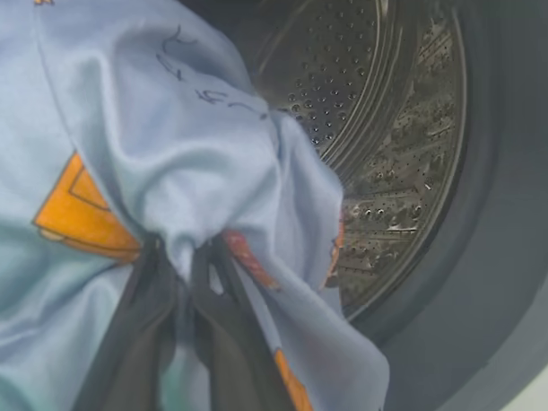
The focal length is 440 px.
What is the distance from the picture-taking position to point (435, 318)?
198mm

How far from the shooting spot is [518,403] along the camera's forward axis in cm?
20.2

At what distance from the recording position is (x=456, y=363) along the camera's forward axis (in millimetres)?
190

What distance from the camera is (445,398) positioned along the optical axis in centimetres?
19.2

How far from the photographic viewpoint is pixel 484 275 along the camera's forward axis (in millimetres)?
176

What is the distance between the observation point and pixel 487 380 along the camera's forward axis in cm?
18.4

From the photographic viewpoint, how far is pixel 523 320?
16.7 cm

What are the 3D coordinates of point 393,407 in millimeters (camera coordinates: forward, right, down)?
(214, 51, 88)

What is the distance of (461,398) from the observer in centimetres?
18.9

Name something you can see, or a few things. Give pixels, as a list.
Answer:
- clothes [123, 115]
